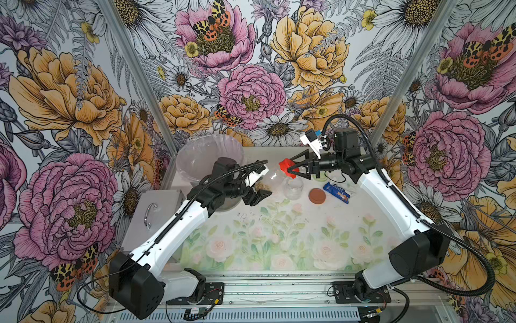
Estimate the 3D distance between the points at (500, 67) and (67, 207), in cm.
129.6
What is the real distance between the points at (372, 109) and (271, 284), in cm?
97.8
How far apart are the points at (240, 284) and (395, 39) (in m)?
1.154
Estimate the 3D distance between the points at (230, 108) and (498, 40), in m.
0.971
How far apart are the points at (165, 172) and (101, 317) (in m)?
0.682
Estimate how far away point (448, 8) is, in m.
0.722
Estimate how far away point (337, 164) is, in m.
0.640
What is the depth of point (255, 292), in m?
0.767
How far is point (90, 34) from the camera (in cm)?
66.8
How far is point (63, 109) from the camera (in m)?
0.573
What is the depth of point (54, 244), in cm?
55.3
